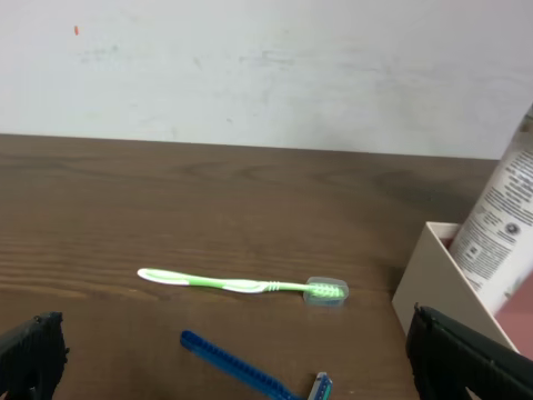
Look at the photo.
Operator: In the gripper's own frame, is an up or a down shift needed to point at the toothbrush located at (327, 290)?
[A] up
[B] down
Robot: [B]
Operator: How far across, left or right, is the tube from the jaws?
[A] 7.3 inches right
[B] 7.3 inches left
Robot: [A]
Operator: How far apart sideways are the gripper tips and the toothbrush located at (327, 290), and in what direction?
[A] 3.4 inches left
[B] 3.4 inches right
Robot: [B]
